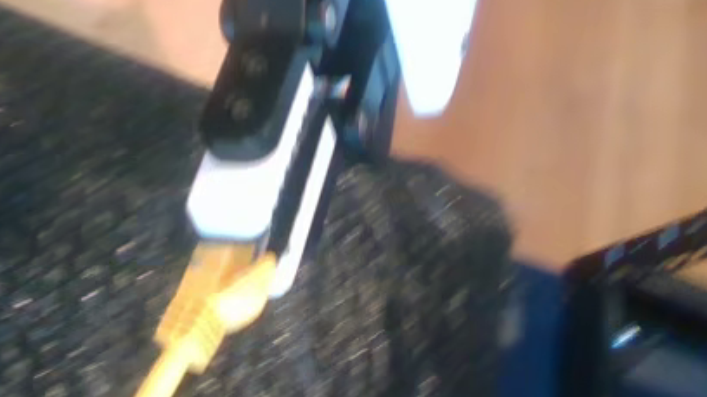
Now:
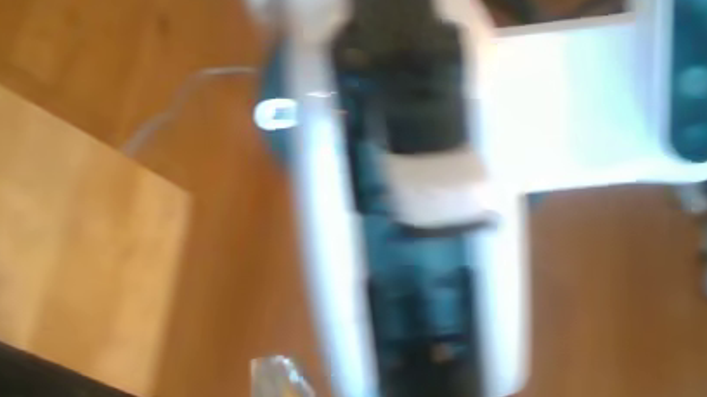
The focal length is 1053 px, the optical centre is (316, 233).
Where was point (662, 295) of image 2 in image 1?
out of view
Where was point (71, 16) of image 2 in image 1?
out of view
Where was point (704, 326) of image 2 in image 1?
out of view
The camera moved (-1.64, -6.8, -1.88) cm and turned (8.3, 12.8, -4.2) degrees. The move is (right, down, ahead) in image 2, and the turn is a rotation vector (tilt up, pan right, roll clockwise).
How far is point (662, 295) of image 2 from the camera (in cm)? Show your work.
Match in image 1: out of view, so can't triangulate
Depth: about 235.9 cm
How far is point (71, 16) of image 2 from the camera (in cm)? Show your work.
Match in image 1: out of view, so can't triangulate
Depth: about 156.6 cm
